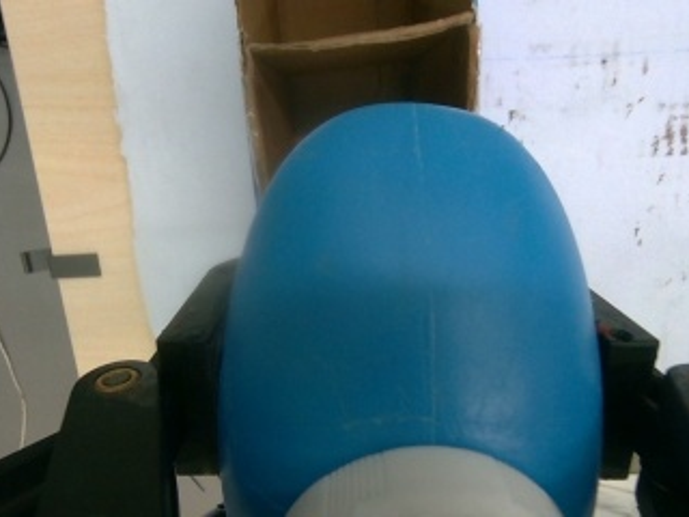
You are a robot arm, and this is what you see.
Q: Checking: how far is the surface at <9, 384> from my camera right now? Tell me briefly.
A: Maybe 118.8 cm.
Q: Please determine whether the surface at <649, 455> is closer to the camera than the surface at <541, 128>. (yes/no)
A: Yes.
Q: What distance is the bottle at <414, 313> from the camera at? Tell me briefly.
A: 6.6 cm from the camera.
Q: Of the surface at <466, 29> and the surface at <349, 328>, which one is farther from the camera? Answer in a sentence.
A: The surface at <466, 29> lies farther out.
